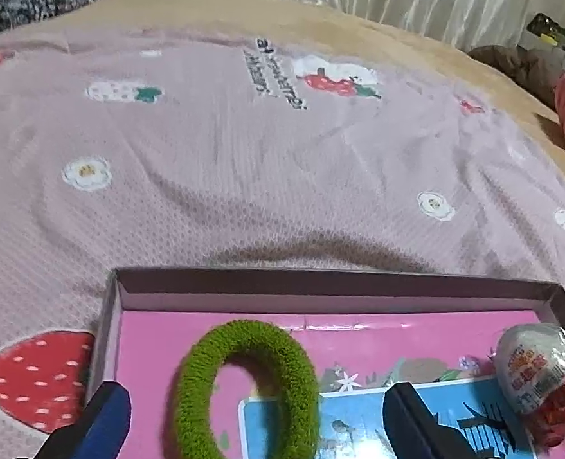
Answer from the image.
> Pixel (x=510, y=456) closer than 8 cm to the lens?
No
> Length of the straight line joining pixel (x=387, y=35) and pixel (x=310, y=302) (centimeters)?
roughly 107.1 cm
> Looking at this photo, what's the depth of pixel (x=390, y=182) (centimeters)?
Looks like 32.8 cm.
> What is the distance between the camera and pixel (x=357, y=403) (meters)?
It's 0.179 m away.
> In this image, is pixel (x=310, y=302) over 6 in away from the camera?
Yes
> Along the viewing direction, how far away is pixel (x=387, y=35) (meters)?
Estimated at 1.039 m.
